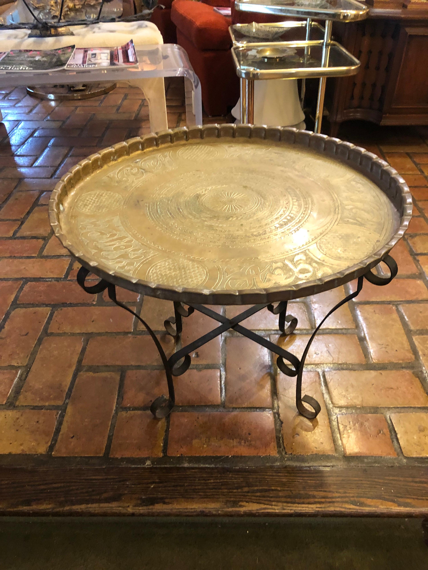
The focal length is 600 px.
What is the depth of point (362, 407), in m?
1.453
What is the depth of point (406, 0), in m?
2.162
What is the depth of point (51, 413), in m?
1.457
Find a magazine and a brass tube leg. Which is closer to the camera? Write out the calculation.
Magazine: pixel (104, 56), depth ≈ 225.9 cm
Brass tube leg: pixel (322, 79), depth ≈ 188.9 cm
Compare the depths: 188.9 < 225.9
Answer: brass tube leg
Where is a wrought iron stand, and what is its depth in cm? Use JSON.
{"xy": [232, 324], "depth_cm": 131.5}
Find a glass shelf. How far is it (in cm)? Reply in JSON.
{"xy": [293, 60], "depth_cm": 188.4}
